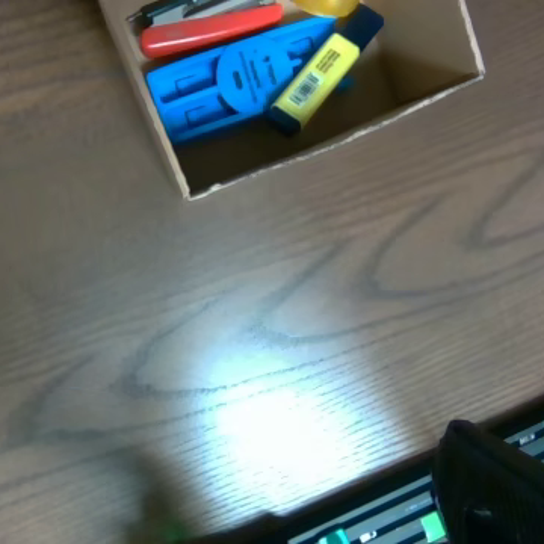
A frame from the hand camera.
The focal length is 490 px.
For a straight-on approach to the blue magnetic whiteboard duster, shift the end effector 0.005 metres right and 0.036 metres up.
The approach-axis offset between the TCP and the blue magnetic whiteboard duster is 0.292 metres.
